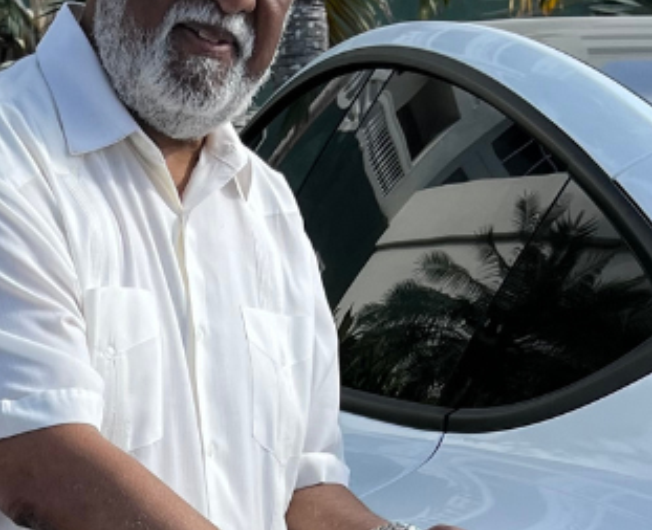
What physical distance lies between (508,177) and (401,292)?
247 millimetres

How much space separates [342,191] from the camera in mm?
2652

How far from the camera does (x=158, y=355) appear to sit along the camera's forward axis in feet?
5.69

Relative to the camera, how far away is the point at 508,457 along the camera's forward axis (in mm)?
1808

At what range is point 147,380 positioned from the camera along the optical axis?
1.72 meters

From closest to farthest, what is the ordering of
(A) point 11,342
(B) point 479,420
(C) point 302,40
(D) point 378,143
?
(A) point 11,342, (B) point 479,420, (D) point 378,143, (C) point 302,40

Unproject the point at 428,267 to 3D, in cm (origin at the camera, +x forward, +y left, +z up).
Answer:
(220, -13, 0)

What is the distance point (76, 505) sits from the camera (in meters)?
1.54

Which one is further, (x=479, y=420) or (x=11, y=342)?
(x=479, y=420)

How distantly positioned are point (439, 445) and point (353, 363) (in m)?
0.38

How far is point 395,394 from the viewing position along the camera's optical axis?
7.12 feet

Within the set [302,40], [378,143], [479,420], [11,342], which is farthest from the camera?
[302,40]

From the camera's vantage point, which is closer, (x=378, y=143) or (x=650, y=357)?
(x=650, y=357)

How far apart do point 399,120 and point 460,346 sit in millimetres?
570

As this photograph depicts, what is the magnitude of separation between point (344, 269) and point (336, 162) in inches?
11.7

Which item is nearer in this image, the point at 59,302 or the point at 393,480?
the point at 59,302

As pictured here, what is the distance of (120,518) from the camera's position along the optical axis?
1525 mm

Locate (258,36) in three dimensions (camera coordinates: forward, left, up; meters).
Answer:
(1.93, 0.08, 0.26)

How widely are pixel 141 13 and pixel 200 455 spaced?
50 centimetres

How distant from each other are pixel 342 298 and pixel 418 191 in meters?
0.22

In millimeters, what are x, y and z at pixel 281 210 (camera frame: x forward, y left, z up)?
(2031, 53, 66)

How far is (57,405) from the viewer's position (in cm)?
156

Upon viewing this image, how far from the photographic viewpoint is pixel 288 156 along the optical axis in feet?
9.88
